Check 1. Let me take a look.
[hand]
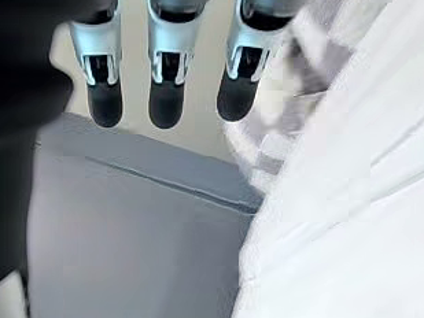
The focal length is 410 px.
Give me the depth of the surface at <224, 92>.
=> 18.3cm
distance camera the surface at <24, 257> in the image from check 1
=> 6.9cm
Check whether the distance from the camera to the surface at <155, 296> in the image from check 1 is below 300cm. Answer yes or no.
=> Yes
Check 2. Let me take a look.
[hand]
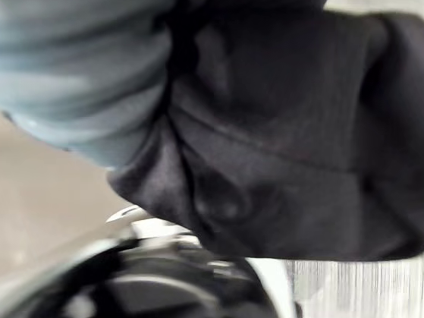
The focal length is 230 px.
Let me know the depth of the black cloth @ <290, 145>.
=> 7.4cm
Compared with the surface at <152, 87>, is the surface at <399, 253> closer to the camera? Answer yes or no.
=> No
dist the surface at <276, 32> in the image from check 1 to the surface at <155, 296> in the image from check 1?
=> 126.2cm
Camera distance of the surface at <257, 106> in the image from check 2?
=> 7.6cm
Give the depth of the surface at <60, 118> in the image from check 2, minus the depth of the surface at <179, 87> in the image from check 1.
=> -11.6cm
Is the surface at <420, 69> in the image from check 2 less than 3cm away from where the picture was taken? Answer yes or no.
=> No
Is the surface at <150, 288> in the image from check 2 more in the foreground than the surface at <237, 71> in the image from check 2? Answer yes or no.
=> No
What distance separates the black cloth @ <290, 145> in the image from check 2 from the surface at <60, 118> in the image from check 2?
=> 6.9cm
